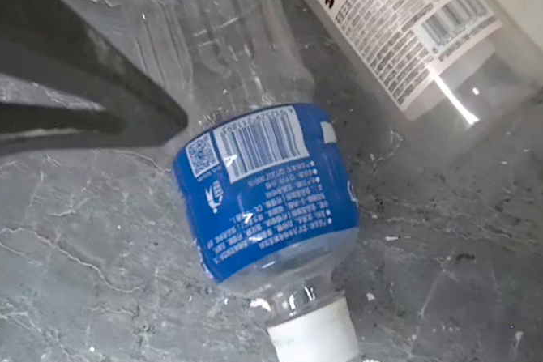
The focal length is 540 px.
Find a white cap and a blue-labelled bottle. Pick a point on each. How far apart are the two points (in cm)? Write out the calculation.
White cap: pixel (313, 340), depth ≈ 19.0 cm
Blue-labelled bottle: pixel (258, 161), depth ≈ 18.4 cm
Offset across the image ≈ 6.1 cm
Depth offset = 19.0 - 18.4 = 0.6 cm
Total distance = √(offset across the image² + depth offset²) = √(6.1² + 0.6²) = 6.1 cm
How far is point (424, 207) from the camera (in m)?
0.246
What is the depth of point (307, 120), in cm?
19.6
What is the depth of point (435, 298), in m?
0.240
